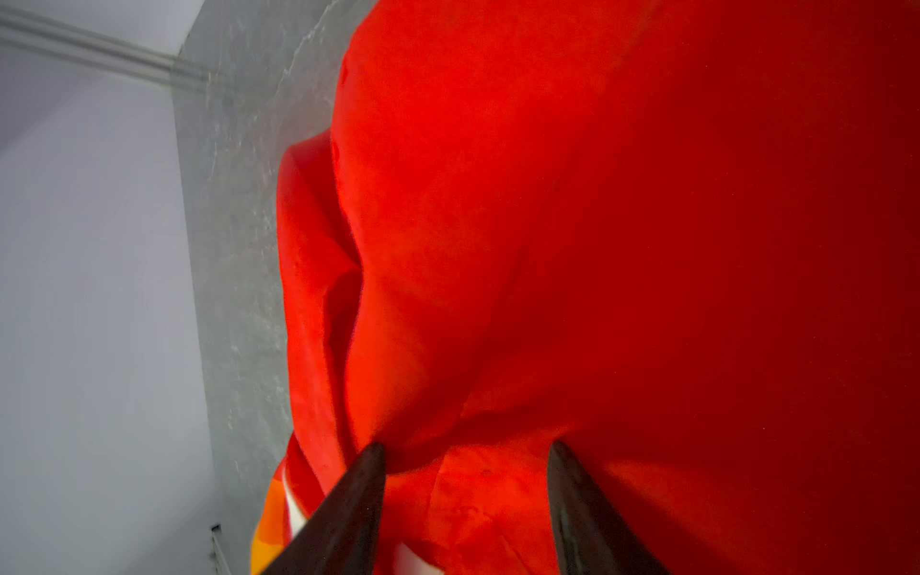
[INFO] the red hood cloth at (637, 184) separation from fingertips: 8.3 centimeters
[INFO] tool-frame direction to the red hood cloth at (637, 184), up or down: up
